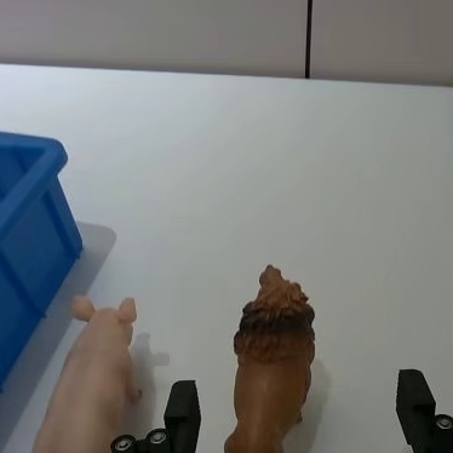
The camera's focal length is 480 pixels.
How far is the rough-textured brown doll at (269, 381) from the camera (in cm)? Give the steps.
Real size: about 3.0 cm
Opposite edges: (236, 379), (309, 385)
Size in pixels = sqrt((309 - 236)^2 + (385 - 379)^2) = 73 px
Depth = focal length * real size / size in pixels = 480 * 3.0 / 73 = 19.7 cm
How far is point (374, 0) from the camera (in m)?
0.416
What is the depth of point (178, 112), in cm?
42.4
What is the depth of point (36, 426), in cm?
22.7
